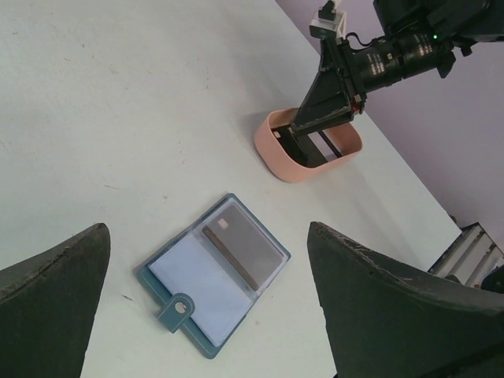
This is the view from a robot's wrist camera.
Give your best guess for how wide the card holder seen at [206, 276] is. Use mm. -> I'd say 103 mm.
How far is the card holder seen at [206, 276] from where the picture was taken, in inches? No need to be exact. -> 13 in, roughly.
